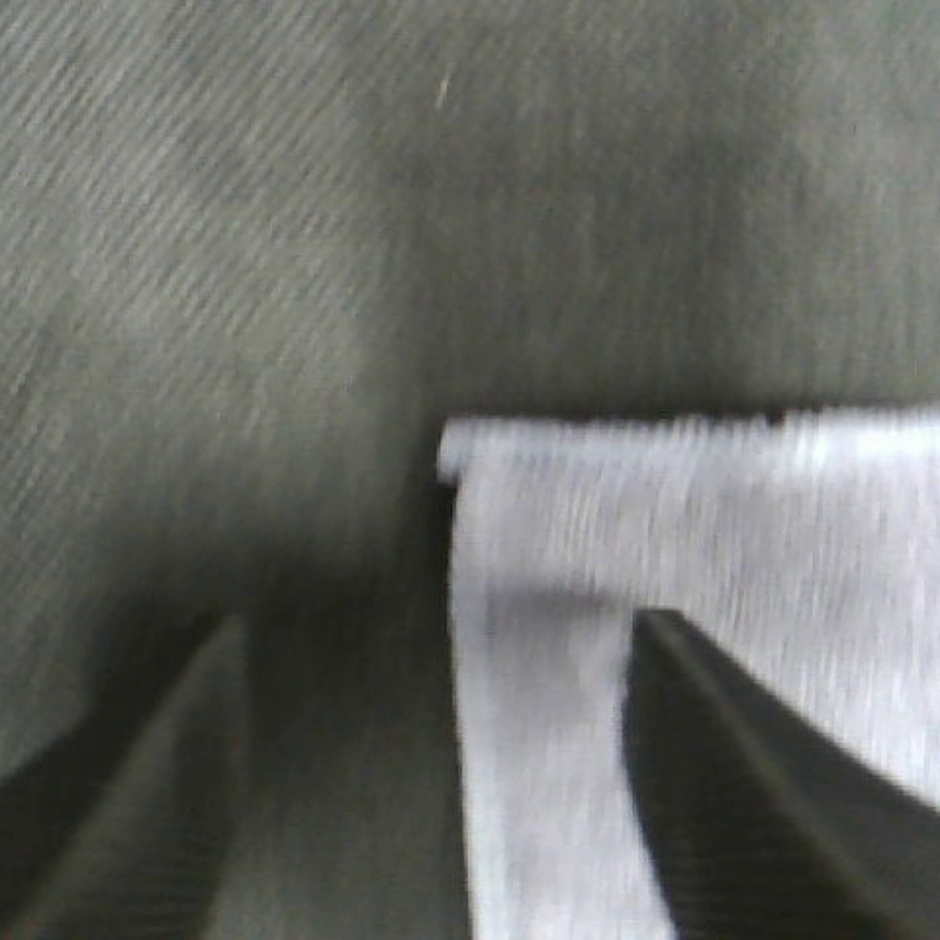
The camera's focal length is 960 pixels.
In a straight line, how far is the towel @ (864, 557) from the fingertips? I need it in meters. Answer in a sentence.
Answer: The distance from the fingertips to the towel @ (864, 557) is 0.062 meters.
